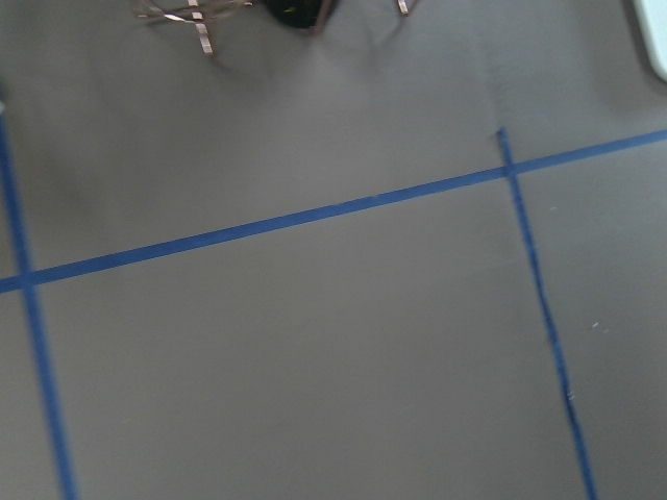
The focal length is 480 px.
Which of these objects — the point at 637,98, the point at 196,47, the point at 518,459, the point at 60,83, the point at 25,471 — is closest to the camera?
the point at 25,471

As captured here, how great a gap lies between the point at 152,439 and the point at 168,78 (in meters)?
0.275

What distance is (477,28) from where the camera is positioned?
17.71 inches

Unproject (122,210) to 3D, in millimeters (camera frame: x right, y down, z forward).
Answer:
(-159, -32, 364)

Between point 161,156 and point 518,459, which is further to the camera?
point 518,459

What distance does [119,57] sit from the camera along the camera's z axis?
37.4 centimetres

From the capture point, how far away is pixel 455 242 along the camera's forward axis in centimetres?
42.5

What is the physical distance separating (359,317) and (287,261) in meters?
0.075

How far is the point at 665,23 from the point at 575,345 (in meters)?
0.351

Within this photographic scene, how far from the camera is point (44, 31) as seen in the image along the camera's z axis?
0.363 metres

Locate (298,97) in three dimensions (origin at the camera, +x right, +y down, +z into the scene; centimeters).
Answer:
(-3.0, -13.0, 40.4)

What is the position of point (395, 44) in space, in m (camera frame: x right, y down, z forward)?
(0.054, -0.185, 0.429)

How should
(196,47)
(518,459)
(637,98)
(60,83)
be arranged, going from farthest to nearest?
1. (637,98)
2. (518,459)
3. (196,47)
4. (60,83)

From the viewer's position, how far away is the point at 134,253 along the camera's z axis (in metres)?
0.363

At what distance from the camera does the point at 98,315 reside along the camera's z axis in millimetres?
354

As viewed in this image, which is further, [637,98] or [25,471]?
[637,98]

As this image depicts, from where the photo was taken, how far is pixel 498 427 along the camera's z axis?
0.417 meters

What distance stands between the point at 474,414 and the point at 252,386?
19.0 cm

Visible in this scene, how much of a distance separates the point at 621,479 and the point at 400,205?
0.323 meters

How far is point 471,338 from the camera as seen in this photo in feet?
1.376

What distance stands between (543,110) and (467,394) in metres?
0.272

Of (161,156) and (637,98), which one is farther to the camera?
(637,98)

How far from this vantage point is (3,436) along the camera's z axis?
1.090ft
